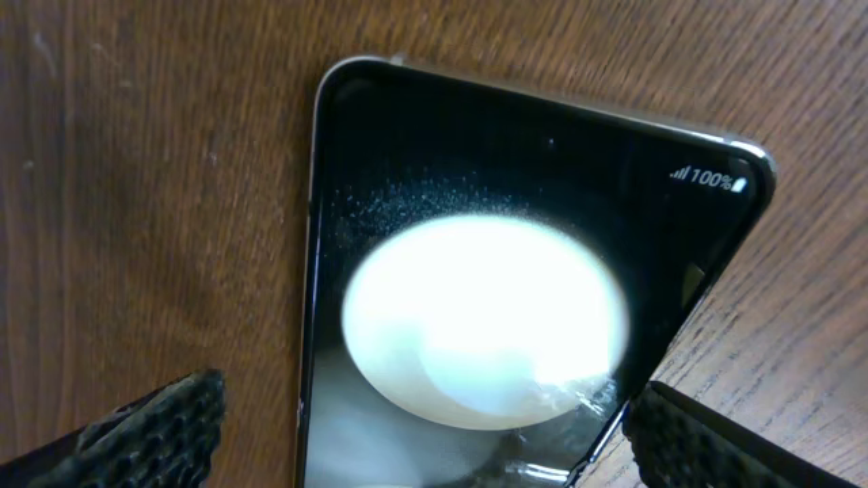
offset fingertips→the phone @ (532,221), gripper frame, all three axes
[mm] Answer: right by 18 mm; up by 42 mm; back by 1 mm
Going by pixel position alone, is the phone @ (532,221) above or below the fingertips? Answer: above
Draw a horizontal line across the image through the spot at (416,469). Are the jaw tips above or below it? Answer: above
